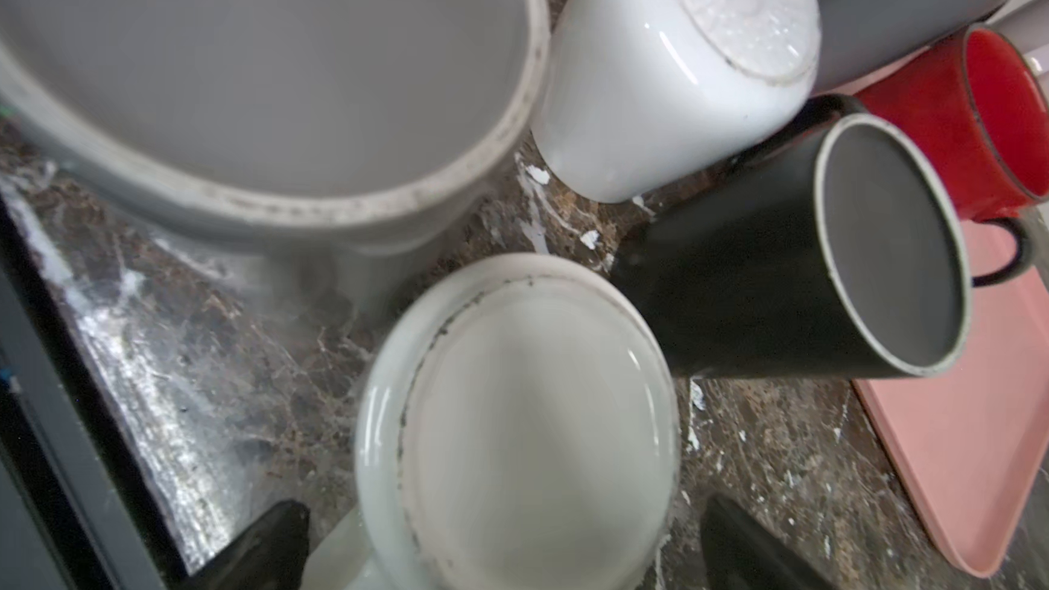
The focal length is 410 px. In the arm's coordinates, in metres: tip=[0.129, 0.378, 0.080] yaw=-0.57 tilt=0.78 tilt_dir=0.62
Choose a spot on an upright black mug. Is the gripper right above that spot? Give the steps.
Upright black mug: at (801, 243)
Spot straight below the gripper: (504, 520)
Error right in the picture ≈ 0.081 m
Error up in the picture ≈ 0.067 m
Picture right, in the arm's axes = (cos(yaw), sin(yaw)) = (cos(-0.57), sin(-0.57)) = (0.842, -0.540)
Picture up, in the arm's axes = (-sin(yaw), cos(yaw)) = (0.540, 0.842)
Move = error right × picture right + error up × picture up = 0.081 × (0.842, -0.540) + 0.067 × (0.540, 0.842) = (0.104, 0.013) m
Target = tip + move = (0.129, 0.378) + (0.104, 0.013) = (0.233, 0.391) m
Length of the move = √(0.104² + 0.013²) = 0.105 m
Lined up (within 0.02 m)? 0.105 ≥ 0.02, so no
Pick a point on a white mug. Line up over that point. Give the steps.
White mug: at (519, 450)
Spot straight below the gripper: (504, 520)
Error right in the picture ≈ -0.002 m
Error up in the picture ≈ 0.016 m
Picture right, in the arm's axes = (cos(yaw), sin(yaw)) = (cos(-0.57), sin(-0.57)) = (0.842, -0.540)
Picture up, in the arm's axes = (-sin(yaw), cos(yaw)) = (0.540, 0.842)
Move = error right × picture right + error up × picture up = -0.002 × (0.842, -0.540) + 0.016 × (0.540, 0.842) = (0.007, 0.015) m
Target = tip + move = (0.129, 0.378) + (0.007, 0.015) = (0.136, 0.393) m
Length of the move = √(0.007² + 0.015²) = 0.017 m
Lined up before the move (within 0.02 m)? 0.017 < 0.02, so yes
